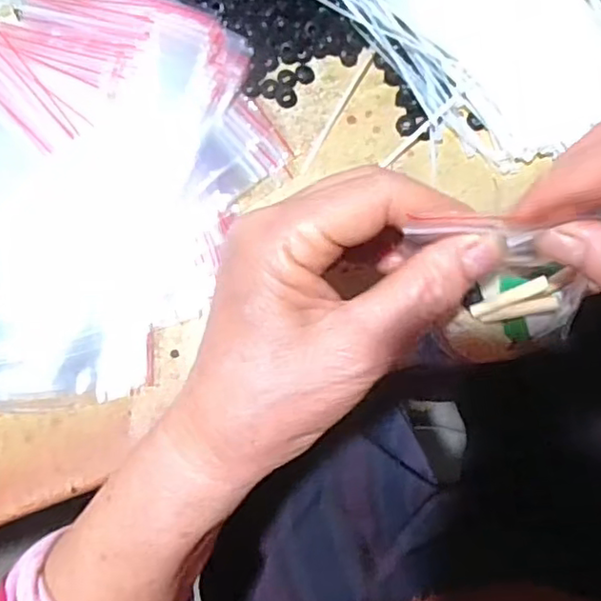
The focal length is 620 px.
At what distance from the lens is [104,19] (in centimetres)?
31.1

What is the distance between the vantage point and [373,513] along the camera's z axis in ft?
1.341

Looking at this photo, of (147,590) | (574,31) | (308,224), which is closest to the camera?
(308,224)

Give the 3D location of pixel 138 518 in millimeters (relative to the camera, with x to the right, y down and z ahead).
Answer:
(-56, 74, 219)

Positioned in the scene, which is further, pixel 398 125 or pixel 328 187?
pixel 398 125

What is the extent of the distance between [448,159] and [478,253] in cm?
12.0

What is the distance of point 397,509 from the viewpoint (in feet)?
1.395

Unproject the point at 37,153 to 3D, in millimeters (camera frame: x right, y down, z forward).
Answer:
(-134, -75, 312)

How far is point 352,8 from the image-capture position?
29.9 cm

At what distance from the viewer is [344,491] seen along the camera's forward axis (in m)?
0.399

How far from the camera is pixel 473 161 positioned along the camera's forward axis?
0.999 feet

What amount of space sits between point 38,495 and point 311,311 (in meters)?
0.192

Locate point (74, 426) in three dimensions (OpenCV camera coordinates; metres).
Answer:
(-0.111, 0.061, 0.309)

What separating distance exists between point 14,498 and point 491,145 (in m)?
0.290

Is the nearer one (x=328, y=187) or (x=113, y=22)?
(x=328, y=187)

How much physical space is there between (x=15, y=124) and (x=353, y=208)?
0.211 metres

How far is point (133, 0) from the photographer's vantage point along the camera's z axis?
312 millimetres

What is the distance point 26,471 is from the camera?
31.0 centimetres

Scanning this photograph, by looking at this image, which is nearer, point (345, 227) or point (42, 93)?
point (345, 227)

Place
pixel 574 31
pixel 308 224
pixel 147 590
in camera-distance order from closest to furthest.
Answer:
pixel 308 224
pixel 147 590
pixel 574 31

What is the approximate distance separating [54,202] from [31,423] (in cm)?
11.0

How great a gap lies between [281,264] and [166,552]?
0.108 m

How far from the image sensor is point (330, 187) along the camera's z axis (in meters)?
0.203
